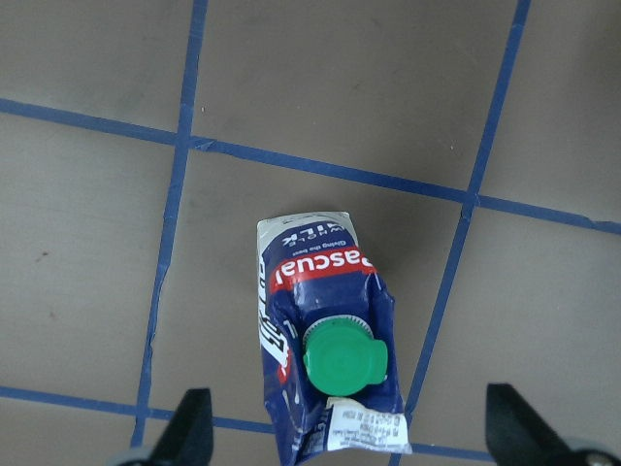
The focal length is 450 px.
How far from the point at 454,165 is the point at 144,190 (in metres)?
0.249

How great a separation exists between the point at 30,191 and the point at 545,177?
414 mm

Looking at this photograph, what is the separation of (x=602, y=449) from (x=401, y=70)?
0.417 m

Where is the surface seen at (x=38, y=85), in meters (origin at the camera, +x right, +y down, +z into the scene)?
(-0.202, -0.109, 0.332)

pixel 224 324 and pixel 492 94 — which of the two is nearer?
pixel 492 94

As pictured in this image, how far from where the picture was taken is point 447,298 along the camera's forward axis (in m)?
0.395

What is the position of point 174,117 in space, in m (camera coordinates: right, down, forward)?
(-0.105, -0.088, 0.344)

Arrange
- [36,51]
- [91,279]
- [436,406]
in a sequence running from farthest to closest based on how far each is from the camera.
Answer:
1. [436,406]
2. [91,279]
3. [36,51]

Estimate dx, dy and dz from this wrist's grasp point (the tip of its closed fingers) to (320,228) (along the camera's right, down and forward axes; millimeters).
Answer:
(-7, -60, 79)

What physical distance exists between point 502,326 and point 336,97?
24.9cm

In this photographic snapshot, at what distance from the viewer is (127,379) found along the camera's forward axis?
391 mm

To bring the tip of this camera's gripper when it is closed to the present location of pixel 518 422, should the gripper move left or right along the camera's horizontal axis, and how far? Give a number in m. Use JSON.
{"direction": "right", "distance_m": 0.044}

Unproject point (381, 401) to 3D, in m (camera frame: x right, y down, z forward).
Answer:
(0.029, 0.072, 0.192)

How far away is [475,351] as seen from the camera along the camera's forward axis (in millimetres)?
409

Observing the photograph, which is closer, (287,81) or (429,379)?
(287,81)

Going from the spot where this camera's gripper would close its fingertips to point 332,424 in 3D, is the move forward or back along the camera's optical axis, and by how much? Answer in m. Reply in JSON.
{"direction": "forward", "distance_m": 0.032}

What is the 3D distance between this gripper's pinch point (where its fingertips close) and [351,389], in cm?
3.2

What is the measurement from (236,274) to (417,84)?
21.0 cm

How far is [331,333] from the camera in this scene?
189mm

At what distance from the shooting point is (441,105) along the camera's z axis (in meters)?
0.356

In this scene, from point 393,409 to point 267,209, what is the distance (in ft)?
0.694

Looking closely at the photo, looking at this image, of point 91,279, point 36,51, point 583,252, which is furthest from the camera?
point 583,252

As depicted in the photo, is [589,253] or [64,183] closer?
[64,183]

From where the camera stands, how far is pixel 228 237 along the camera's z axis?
1.208 ft

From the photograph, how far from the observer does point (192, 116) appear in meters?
0.344

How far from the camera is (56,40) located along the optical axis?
1.067 feet

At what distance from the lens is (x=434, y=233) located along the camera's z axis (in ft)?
1.247
